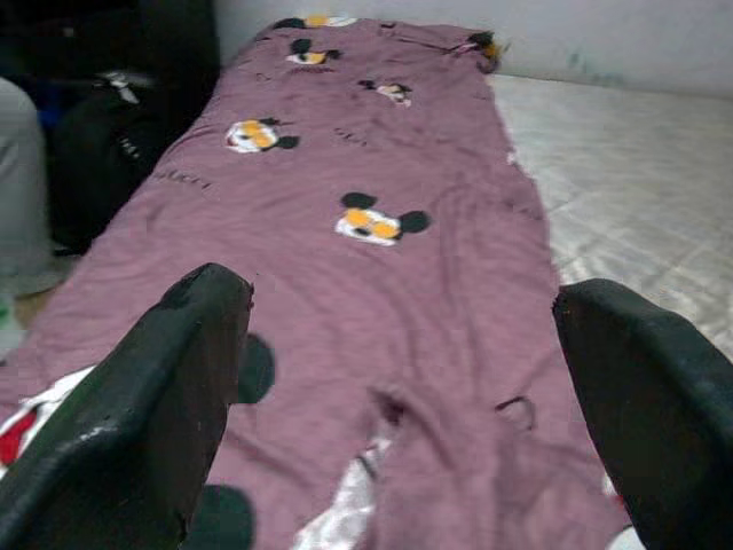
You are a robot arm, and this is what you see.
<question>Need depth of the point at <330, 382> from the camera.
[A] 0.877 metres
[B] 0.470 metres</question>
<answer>[B] 0.470 metres</answer>
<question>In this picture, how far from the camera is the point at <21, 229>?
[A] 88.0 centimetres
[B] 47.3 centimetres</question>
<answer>[A] 88.0 centimetres</answer>
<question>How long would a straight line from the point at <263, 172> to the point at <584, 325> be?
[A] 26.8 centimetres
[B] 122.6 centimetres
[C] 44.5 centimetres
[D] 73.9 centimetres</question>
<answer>[D] 73.9 centimetres</answer>
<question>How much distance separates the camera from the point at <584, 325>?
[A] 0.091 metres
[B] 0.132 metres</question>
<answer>[A] 0.091 metres</answer>
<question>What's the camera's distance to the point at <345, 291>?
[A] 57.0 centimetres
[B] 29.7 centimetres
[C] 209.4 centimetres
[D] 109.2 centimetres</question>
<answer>[A] 57.0 centimetres</answer>
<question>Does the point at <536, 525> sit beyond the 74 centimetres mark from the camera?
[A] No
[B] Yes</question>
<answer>[A] No</answer>
